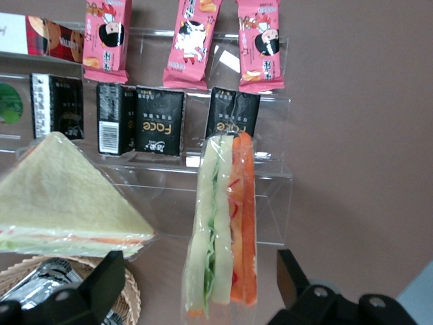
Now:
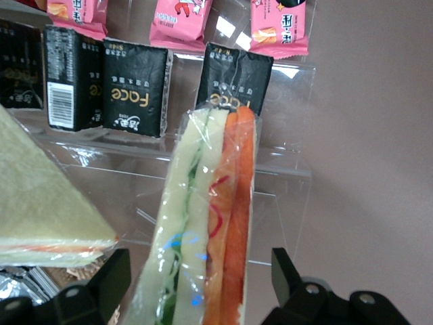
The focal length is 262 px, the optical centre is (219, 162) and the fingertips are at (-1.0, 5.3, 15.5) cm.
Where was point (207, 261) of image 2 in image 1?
[231, 232]
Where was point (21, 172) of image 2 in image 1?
[90, 187]
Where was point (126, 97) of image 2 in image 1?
[154, 127]
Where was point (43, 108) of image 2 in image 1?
[84, 138]
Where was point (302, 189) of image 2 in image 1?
[287, 188]
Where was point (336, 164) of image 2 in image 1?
[312, 167]
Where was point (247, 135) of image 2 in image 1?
[248, 152]
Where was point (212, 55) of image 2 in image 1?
[216, 96]
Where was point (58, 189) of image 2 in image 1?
[113, 198]
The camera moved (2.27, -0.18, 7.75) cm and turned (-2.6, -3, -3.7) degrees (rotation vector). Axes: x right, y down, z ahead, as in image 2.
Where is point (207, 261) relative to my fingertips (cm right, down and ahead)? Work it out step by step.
Same point in image 1: (231, 232)
Lens distortion: small
Without the rotation = (231, 232) rotated by (2.6, 3, 3.7) degrees = (240, 221)
Parallax in y = 221 - 261 = -40 px
Pixels from centre = 221 - 162 = 59 px
Depth = (focal length * move down - pixels from centre * move ahead) / parallax = (262 * (-0.18) - 59 * 7.75) / (-40) = (-47.16 - 457.25) / (-40) = -504.41 / (-40) = 12.6 cm
Right of the camera = (x - centre x) * depth / focal length = (207 - 219) * 12.6 / 262 = -0.6 cm
Down from the camera = (y - centre y) * depth / focal length = (261 - 162) * 12.6 / 262 = 4.8 cm
From the fingertips = (right, down, depth) - fingertips = (-0.6, 4.8, 12.6) - (-1.0, 5.3, 15.5) = (0.4, -0.5, -2.9) cm
Would the fingertips close on that exact spot? maybe
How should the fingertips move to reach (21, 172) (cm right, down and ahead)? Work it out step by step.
Same point in image 1: (90, 187)
Lens distortion: small
Without the rotation = (90, 187) rotated by (2.6, 3, 3.7) degrees = (106, 167)
Parallax in x = 106 - 21 = 85 px
Pixels from centre = 106 - 219 = -113 px
Depth = (focal length * move right - pixels from centre * move ahead) / parallax = (262 * 2.27 - (-113) * 7.75) / 85 = (594.74 - (-875.75)) / 85 = 1470.49 / 85 = 17.3 cm
Right of the camera = (x - centre x) * depth / focal length = (21 - 219) * 17.3 / 262 = -13.1 cm
Down from the camera = (y - centre y) * depth / focal length = (172 - 162) * 17.3 / 262 = 0.7 cm
From the fingertips = (right, down, depth) - fingertips = (-13.1, 0.7, 17.3) - (-1.0, 5.3, 15.5) = (-12.1, -4.6, 1.8) cm
Would the fingertips close on that exact spot? no
